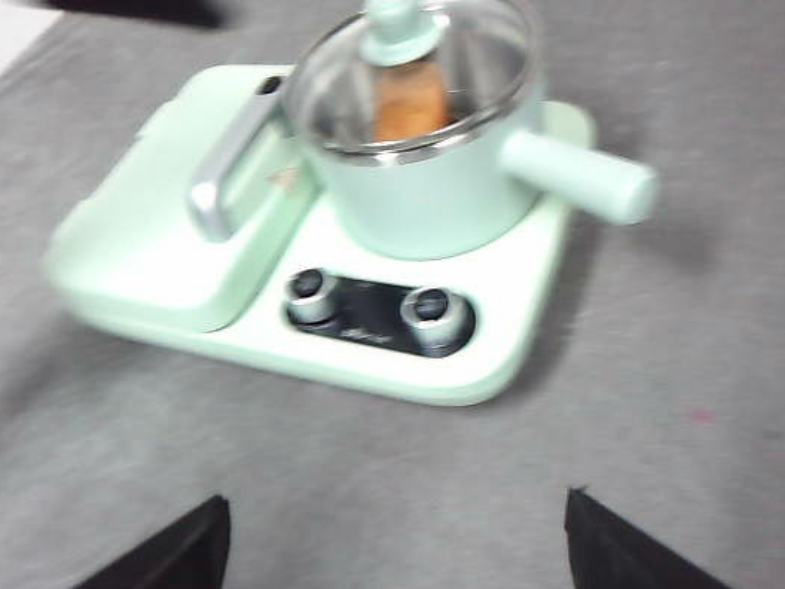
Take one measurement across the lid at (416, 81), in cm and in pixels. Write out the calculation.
Real size ≈ 14.8 cm
Edge pixels: (290, 81), (531, 81)
Apparent size = 531 − 290 = 241 px
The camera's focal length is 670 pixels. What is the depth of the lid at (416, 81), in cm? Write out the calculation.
Distance from the camera = focal length × real size ÷ apparent size = 670 × 14.8 ÷ 241 = 41.1 cm
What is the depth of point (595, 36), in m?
0.620
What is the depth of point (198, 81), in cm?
58.1
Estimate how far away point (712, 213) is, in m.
0.467
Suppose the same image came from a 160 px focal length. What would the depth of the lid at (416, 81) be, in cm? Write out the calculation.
Distance from the camera = focal length × real size ÷ apparent size = 160 × 14.8 ÷ 241 = 9.8 cm
